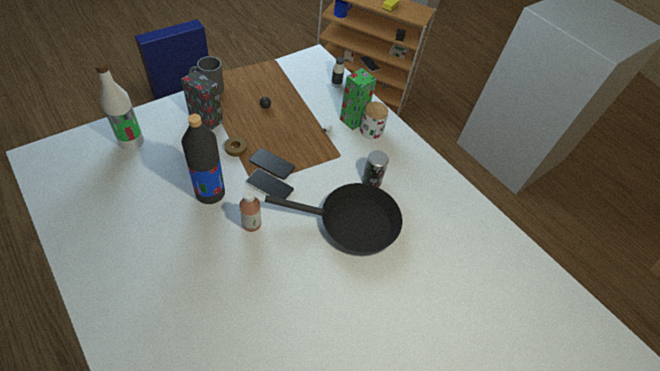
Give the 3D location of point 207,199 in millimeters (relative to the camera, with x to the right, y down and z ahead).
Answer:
(-357, 40, 1219)

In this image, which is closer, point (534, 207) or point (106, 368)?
point (106, 368)

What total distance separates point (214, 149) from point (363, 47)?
1.74m

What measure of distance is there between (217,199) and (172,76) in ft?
5.68

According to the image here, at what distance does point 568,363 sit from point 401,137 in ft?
2.75

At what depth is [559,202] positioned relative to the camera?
256.2 cm

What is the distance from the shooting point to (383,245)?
1.20m

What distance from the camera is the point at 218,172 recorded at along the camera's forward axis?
116.0cm

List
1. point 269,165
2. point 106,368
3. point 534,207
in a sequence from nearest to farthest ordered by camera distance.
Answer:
point 106,368 < point 269,165 < point 534,207

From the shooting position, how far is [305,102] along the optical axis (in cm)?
154.7

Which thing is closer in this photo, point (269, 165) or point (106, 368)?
point (106, 368)

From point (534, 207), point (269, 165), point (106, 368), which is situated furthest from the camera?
point (534, 207)

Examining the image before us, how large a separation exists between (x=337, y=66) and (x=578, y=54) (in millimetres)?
1182

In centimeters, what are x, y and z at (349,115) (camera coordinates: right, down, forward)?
(6.7, -24.7, 145.1)

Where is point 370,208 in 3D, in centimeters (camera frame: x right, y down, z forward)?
(12.6, 7.0, 128.5)

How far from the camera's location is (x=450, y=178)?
1.40 m

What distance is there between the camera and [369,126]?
1423mm

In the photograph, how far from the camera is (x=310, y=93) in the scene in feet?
5.18

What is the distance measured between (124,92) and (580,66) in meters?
1.92

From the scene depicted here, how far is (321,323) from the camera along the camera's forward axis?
1.06 metres

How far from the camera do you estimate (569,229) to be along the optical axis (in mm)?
2446

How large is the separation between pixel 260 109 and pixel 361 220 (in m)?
0.57
